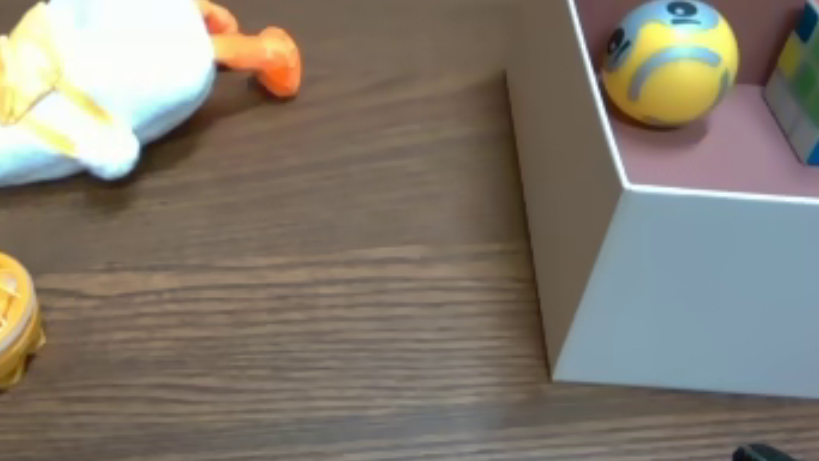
Question: If this photo were rotated 90 degrees clockwise, would the round toy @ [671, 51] end up nearer the top or bottom?
a) top b) bottom
Answer: b)

Question: Which side of the duck, right or left, should a spoon go if it must sit between the duck and the round toy in the picture?
a) right b) left
Answer: a)

